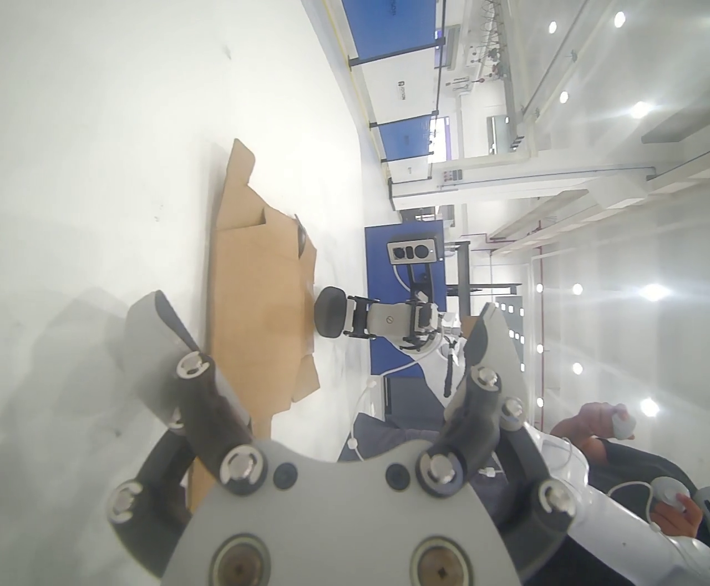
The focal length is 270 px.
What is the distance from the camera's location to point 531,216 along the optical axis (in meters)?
6.134

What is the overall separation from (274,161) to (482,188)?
598.6 centimetres

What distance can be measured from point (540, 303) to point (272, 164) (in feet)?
25.347

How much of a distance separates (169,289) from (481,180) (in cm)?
612.6

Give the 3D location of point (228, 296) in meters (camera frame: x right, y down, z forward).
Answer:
(-0.073, 0.002, 0.165)

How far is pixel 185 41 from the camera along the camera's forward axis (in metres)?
0.139

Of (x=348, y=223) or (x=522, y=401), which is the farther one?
(x=348, y=223)

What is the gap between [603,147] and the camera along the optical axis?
4.007m

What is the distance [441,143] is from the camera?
572.3 cm

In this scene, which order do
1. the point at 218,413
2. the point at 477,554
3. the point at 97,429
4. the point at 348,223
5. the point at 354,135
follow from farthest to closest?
the point at 354,135 → the point at 348,223 → the point at 97,429 → the point at 218,413 → the point at 477,554

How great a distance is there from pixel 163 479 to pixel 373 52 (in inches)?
159.92

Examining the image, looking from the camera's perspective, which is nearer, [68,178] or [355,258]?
[68,178]

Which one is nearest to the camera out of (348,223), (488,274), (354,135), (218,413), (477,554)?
(477,554)

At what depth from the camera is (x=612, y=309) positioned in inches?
177.95

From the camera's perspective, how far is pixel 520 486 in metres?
0.068

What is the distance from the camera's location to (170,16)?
12.7 centimetres

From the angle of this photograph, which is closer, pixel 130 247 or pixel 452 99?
pixel 130 247

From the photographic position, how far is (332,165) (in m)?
0.405

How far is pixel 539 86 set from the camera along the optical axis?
4299 millimetres

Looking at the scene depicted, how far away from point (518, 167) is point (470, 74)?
2168 mm

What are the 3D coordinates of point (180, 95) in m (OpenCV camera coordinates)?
(-0.090, -0.108, 0.138)

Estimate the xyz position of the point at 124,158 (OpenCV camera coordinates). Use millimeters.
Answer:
(-96, -58, 110)

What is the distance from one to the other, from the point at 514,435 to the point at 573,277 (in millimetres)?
7316
